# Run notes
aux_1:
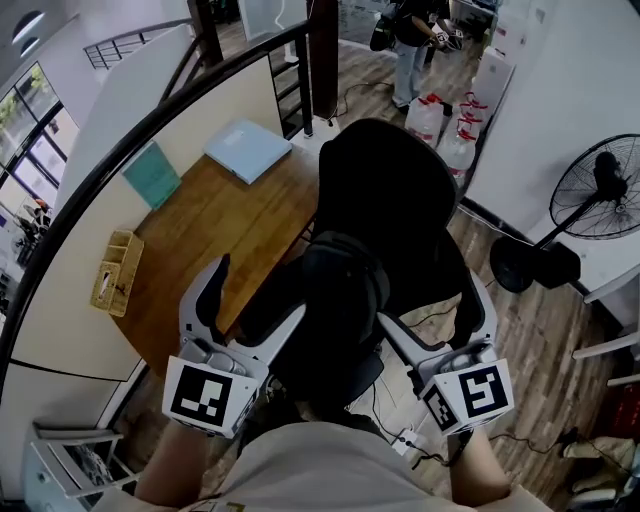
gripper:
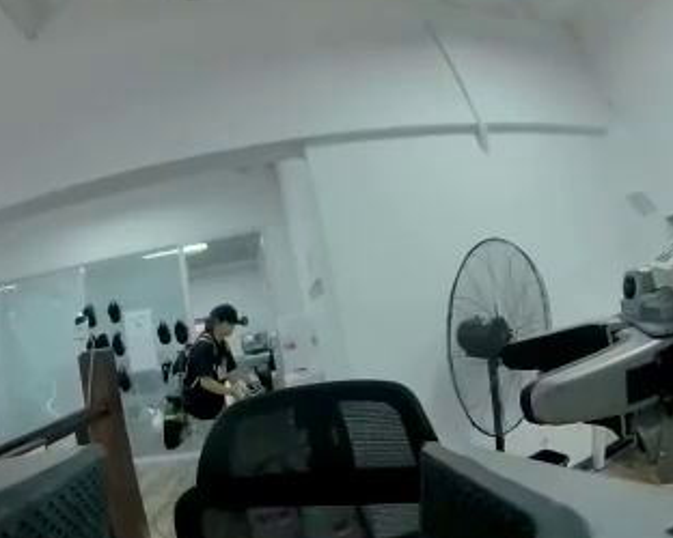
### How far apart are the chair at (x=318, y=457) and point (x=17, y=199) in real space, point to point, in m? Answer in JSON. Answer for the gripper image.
{"estimate_m": 2.02}

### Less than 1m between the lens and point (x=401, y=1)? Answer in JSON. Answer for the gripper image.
{"estimate": false}

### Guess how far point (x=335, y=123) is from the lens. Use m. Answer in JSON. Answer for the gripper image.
{"estimate_m": 1.67}

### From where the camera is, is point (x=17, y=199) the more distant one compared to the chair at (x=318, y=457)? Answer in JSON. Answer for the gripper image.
{"estimate": true}

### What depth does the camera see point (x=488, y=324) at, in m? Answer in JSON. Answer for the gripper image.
{"estimate_m": 1.32}

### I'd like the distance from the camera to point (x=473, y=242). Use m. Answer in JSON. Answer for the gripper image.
{"estimate_m": 1.76}

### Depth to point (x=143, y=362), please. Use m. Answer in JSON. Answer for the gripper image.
{"estimate_m": 2.99}

